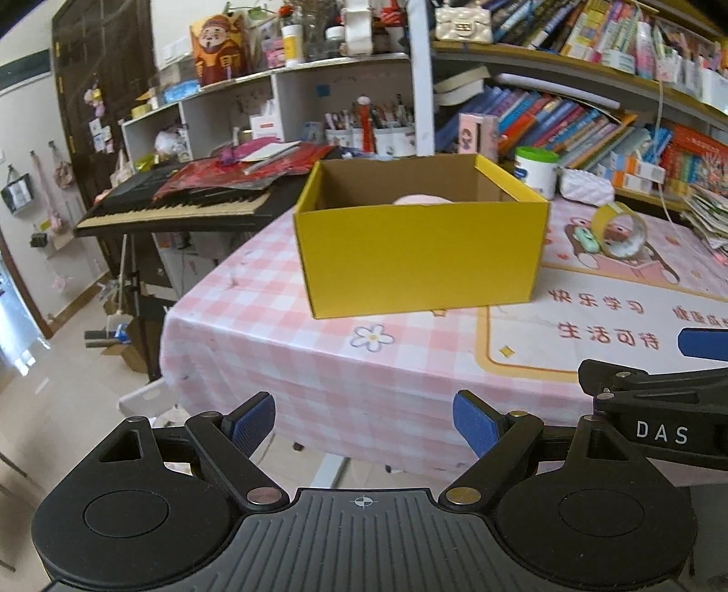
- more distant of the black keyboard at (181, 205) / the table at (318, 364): black keyboard
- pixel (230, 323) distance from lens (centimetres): 35.8
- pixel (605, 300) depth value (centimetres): 34.2
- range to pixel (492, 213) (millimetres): 281
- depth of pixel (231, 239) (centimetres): 115.6
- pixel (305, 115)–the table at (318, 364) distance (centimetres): 90.7
